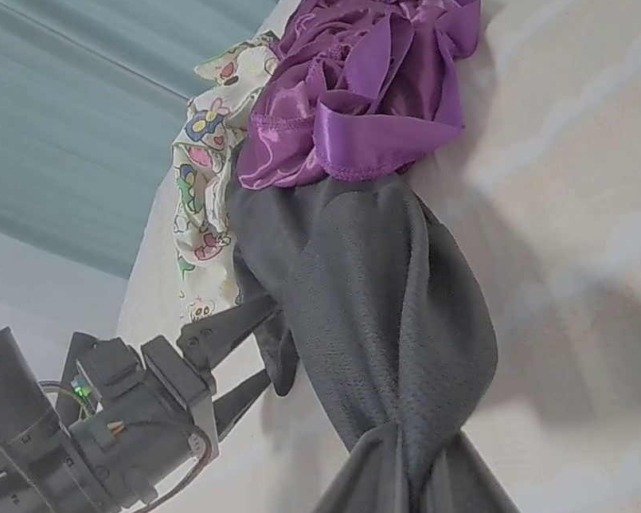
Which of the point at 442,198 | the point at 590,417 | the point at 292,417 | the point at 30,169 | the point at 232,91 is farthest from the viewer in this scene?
the point at 30,169

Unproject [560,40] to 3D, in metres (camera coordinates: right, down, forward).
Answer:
(0.131, -0.121, 0.186)

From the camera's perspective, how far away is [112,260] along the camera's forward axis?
9.103ft

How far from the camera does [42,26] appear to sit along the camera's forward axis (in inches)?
58.11

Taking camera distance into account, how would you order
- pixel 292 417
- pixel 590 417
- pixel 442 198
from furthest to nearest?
pixel 292 417, pixel 442 198, pixel 590 417

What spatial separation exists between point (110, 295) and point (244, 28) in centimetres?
209.9

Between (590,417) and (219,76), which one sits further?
(219,76)

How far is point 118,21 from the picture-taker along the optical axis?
4.906 feet

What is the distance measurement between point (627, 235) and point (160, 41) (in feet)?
6.176

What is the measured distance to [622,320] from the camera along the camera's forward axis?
126 mm

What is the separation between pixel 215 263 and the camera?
1.366ft

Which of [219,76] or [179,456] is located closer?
[179,456]

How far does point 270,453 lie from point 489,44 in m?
0.339

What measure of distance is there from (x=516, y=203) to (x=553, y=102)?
5.9cm

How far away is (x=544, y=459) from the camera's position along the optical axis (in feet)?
0.447

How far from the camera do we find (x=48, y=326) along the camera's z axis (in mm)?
2550

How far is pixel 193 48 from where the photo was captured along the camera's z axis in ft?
5.306

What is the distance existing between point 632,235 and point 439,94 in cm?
14.7

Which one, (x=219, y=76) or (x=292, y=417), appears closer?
(x=292, y=417)

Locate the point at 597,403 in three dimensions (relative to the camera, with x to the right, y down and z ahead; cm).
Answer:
(9.8, 5.6, 12.5)

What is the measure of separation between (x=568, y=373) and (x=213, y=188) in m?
0.335

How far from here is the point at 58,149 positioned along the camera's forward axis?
6.621 feet

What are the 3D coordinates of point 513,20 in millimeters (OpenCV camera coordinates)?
(122, -155, 223)
